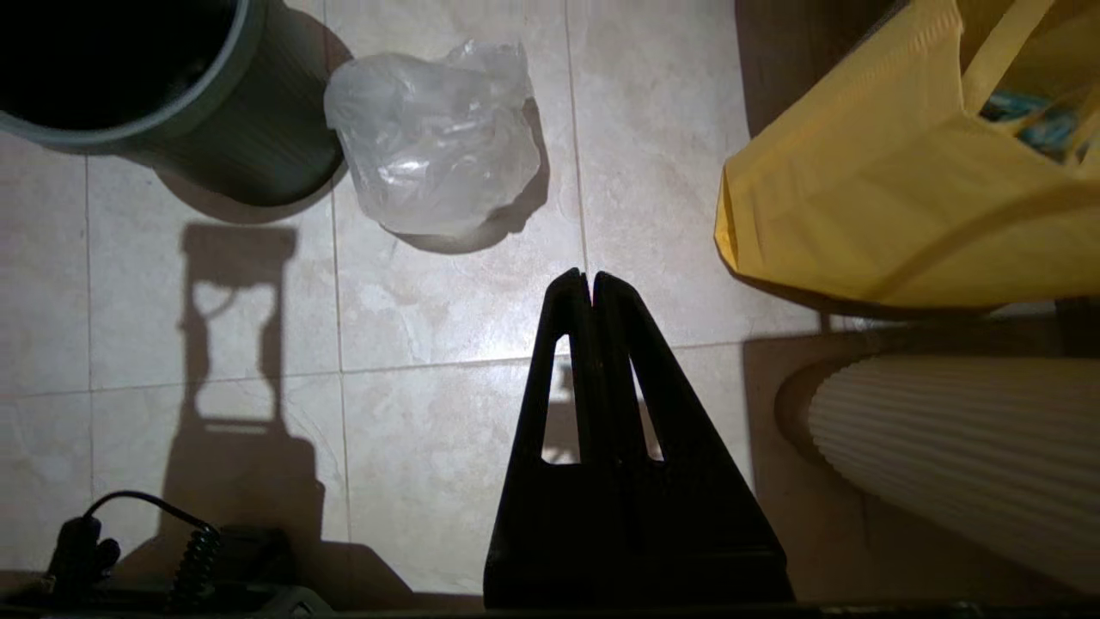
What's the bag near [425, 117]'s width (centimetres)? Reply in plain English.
The true width of the bag near [425, 117] is 17.3 cm.

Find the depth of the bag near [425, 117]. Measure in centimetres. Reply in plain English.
The camera sees the bag near [425, 117] at a depth of 47.6 cm.

